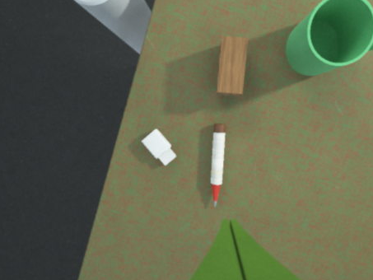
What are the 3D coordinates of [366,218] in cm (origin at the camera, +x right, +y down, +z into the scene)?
(30.3, 13.2, 41.7)

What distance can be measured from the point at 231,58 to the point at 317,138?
0.617 ft

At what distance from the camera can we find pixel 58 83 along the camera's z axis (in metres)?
1.335

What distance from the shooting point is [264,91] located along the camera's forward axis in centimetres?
41.2

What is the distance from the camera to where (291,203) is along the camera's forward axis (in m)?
0.425

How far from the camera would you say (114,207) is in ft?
1.486

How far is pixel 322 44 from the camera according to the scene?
15.51 inches

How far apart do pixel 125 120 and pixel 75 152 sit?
1038 millimetres

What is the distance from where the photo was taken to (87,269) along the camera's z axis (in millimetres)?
470

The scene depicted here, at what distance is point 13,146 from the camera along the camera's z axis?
138.8 cm

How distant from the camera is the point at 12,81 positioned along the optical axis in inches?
53.28

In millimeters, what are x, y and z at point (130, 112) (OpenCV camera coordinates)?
(-88, -42, 434)
